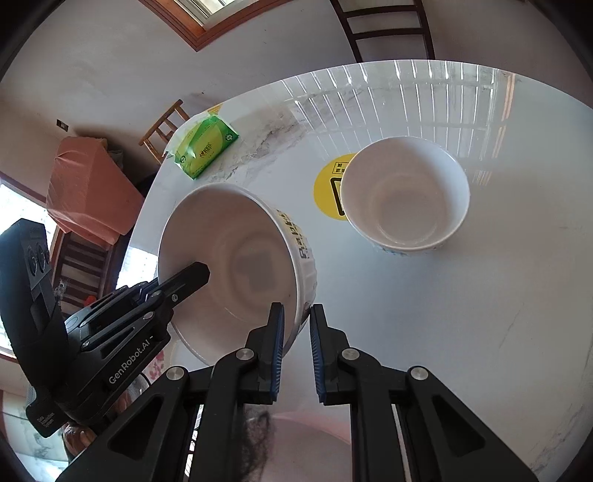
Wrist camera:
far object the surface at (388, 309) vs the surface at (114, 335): The surface at (388, 309).
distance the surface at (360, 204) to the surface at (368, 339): 13.0 cm.
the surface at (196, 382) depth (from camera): 6.6 cm.
